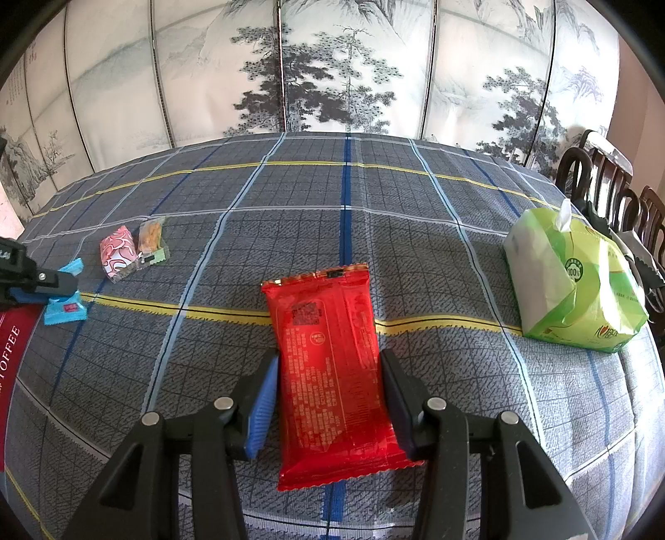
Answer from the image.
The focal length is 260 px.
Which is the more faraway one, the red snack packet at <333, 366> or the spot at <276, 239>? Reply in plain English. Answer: In this photo, of the red snack packet at <333, 366> and the spot at <276, 239>, the more distant one is the spot at <276, 239>.
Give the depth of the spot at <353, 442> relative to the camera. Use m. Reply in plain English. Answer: The image puts the spot at <353, 442> at a depth of 0.090 meters.
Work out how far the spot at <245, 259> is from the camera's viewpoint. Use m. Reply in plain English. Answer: The image puts the spot at <245, 259> at a depth of 0.174 meters.
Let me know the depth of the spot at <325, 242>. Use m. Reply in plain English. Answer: Seen from the camera, the spot at <325, 242> lies at a depth of 0.185 meters.
